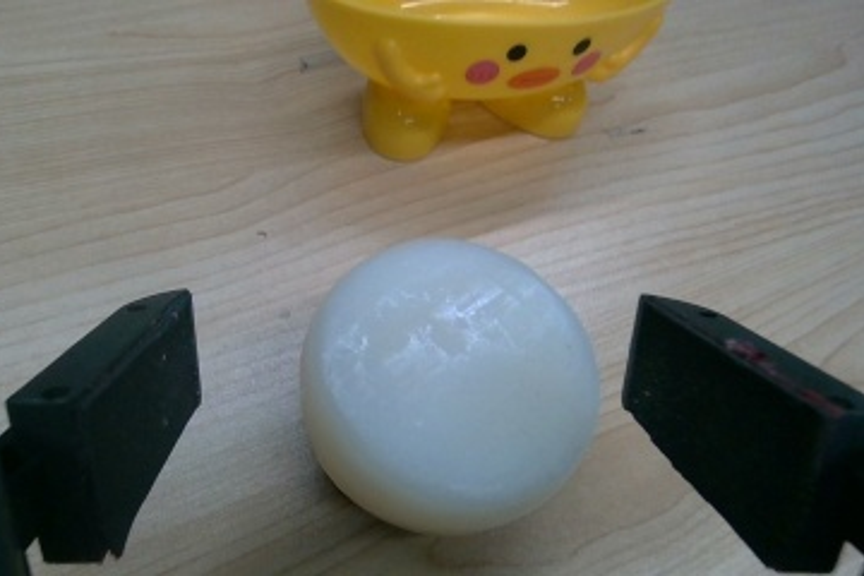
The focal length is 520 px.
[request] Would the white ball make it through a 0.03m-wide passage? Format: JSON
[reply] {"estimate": false}
